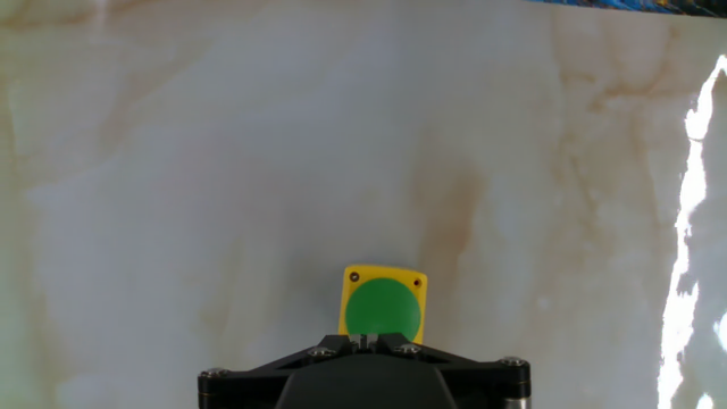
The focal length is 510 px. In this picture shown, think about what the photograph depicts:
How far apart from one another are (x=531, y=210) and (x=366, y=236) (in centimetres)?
16.0

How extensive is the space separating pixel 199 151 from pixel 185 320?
0.158m

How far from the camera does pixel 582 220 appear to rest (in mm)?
494

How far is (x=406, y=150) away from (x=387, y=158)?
19 millimetres

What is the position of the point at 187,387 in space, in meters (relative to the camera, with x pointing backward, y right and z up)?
(-0.475, -0.166, -0.162)

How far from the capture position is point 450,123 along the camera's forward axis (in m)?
0.494

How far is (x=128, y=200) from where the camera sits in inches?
18.90

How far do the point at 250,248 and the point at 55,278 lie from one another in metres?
0.180

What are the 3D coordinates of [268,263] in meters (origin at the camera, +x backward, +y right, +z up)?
(-0.482, -0.093, -0.048)

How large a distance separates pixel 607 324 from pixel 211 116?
42.4cm

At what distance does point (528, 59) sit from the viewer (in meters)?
0.500

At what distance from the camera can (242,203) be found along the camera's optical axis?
0.484 metres

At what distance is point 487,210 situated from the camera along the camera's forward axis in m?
0.491

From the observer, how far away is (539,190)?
494mm

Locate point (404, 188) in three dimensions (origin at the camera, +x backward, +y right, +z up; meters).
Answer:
(-0.490, 0.035, 0.023)

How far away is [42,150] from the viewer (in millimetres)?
479

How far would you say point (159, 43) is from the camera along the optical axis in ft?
1.603

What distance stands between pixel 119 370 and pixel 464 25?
0.459 meters
